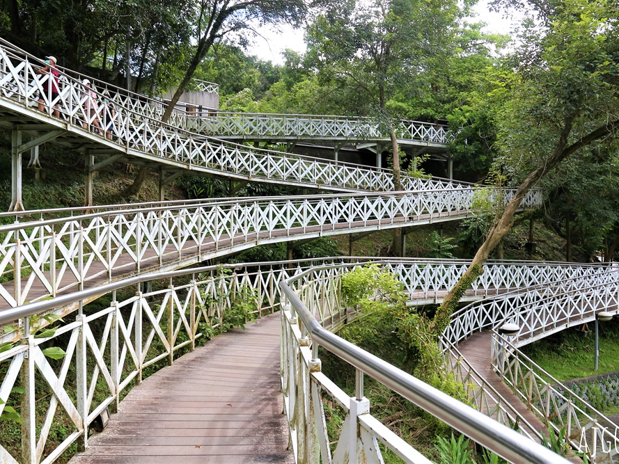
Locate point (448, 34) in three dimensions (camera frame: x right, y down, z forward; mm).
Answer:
(5224, -7455, 18621)

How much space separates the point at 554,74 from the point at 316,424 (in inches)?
440

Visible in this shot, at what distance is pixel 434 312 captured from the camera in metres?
15.7

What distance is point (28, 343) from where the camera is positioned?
2842mm

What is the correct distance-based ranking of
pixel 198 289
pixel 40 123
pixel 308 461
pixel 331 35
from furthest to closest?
1. pixel 331 35
2. pixel 40 123
3. pixel 198 289
4. pixel 308 461

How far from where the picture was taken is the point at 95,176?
15556 millimetres

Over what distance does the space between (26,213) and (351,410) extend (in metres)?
7.18

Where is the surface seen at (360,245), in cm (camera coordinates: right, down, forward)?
(210, 55, 2044)

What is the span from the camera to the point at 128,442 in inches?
149

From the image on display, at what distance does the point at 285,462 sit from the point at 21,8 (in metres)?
17.9

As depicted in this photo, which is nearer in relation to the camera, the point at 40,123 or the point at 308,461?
the point at 308,461

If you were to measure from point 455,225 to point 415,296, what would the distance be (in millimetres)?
10534

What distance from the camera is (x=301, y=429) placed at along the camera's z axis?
3.08 metres

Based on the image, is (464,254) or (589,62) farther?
(464,254)

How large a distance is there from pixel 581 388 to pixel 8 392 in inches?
626

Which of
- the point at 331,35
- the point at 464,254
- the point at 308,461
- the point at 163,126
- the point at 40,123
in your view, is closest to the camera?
the point at 308,461

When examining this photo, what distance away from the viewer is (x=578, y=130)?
498 inches

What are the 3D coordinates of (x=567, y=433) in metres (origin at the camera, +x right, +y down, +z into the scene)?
(4.62, 3.61, 8.83)

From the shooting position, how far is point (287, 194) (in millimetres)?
20373

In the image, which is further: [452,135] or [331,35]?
[452,135]

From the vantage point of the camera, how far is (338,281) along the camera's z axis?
968cm

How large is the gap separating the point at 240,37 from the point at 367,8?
468cm

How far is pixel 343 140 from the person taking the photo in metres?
22.7
